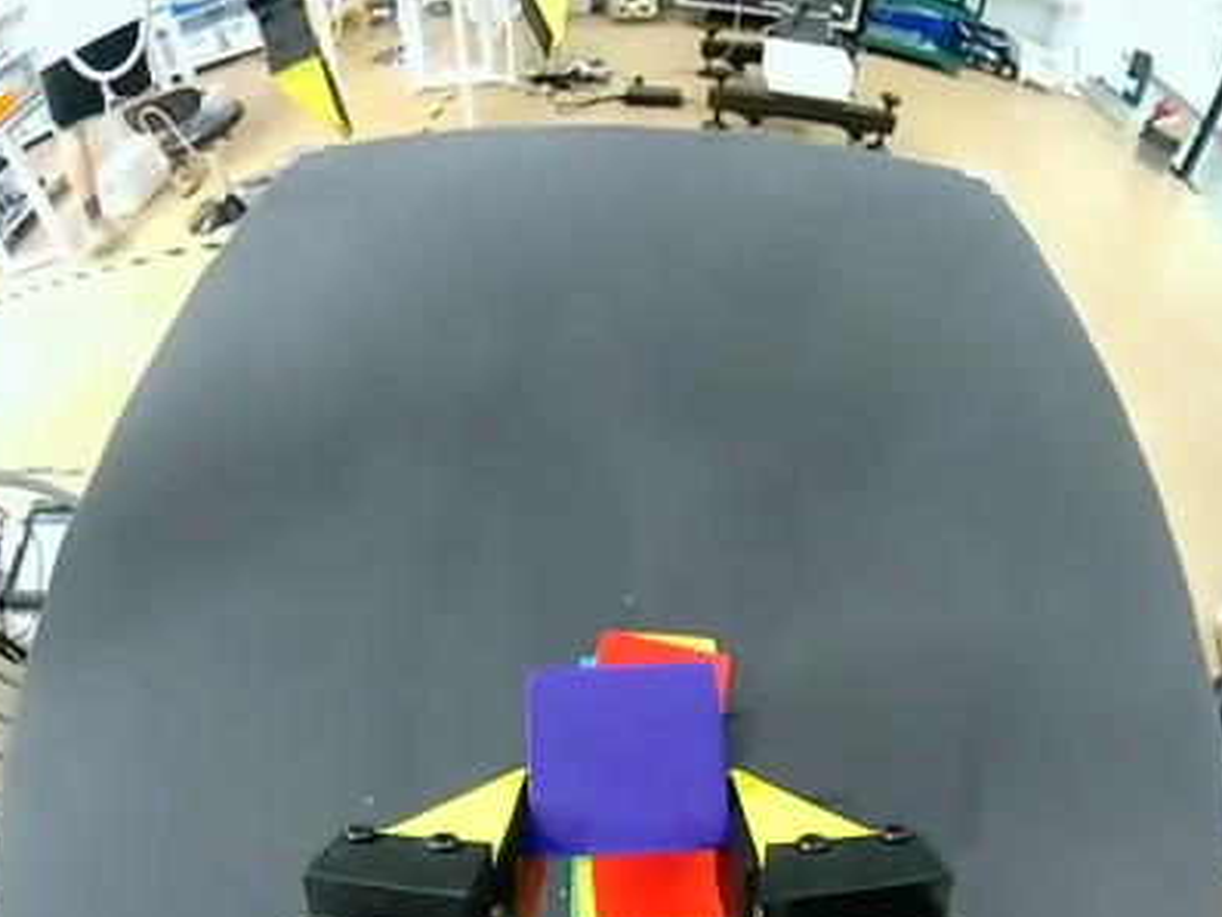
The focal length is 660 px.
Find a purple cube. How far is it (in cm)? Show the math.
Location: (627, 764)
Edges: (530, 762), (724, 757)
Apparent size = √((724 - 530)² + (762 - 757)²) = 194 px
Real size ≈ 2.9 cm
Depth = focal length × real size / apparent size = 660 × 2.9 / 194 = 9.9 cm
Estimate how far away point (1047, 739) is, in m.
0.253
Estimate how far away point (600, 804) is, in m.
0.088
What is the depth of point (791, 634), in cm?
27.6
